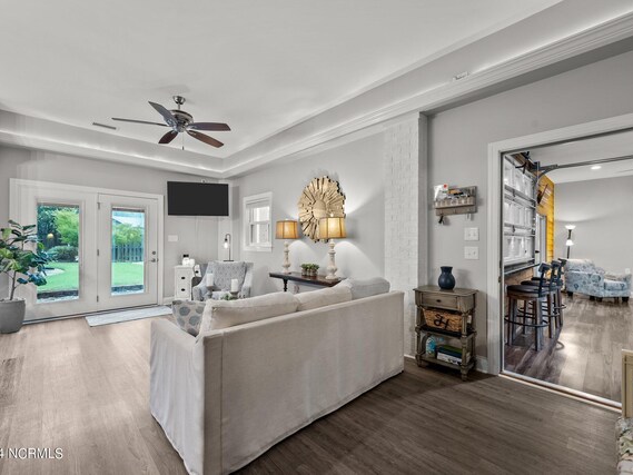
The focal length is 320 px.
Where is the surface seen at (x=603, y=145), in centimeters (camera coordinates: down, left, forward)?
(-125, -389, 423)

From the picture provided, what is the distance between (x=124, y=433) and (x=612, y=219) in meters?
9.37

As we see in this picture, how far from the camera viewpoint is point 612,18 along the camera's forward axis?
2163 millimetres

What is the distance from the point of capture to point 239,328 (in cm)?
175

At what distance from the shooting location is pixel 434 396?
2530mm

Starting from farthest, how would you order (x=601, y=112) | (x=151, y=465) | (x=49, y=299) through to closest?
(x=49, y=299) > (x=601, y=112) > (x=151, y=465)

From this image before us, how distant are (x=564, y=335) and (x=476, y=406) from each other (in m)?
2.50

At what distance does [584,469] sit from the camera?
1.72 metres

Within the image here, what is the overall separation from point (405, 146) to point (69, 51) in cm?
340

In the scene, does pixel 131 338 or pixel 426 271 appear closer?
pixel 426 271

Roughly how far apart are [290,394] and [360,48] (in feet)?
9.72

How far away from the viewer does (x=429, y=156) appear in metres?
3.41

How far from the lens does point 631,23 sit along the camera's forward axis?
6.68 feet

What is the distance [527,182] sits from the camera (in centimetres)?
542

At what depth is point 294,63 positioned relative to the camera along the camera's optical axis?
319 centimetres

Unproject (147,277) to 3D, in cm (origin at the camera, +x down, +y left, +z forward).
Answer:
(75, 318, 597)

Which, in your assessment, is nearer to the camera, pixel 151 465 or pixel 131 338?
pixel 151 465

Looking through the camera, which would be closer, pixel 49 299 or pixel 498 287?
pixel 498 287

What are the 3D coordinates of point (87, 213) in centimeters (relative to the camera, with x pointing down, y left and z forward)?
(-41, 381, 529)

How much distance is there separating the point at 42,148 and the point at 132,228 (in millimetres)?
1744

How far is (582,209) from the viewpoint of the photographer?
738cm

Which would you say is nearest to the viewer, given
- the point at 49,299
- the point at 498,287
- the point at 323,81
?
the point at 498,287

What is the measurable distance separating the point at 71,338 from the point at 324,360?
144 inches
